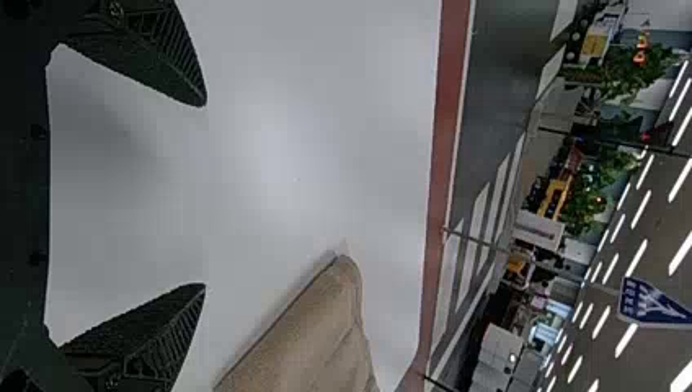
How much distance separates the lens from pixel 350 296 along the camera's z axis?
39.3 cm

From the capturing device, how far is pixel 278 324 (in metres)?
0.34

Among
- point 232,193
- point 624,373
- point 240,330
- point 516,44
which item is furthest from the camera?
point 624,373

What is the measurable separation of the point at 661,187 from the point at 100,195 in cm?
910.5

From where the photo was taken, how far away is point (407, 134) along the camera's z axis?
46.0 cm

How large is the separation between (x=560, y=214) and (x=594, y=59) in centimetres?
320.1

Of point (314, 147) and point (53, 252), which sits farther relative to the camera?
point (314, 147)

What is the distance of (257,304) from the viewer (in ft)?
1.04

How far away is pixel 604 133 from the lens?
21.186 feet

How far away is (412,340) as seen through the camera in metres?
0.79

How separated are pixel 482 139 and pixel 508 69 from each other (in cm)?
85.2

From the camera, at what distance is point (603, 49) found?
21.445ft

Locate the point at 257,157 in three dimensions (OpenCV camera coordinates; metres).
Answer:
(-0.067, -0.028, 0.265)

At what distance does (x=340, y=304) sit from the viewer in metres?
0.38

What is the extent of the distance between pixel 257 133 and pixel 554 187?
28.422ft

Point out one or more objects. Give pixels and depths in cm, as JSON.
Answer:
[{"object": "blue sign", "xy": [653, 302], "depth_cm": 257.0}]

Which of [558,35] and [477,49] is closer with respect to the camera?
[477,49]

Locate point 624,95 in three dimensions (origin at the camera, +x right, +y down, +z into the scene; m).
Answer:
(5.654, -2.013, 7.111)
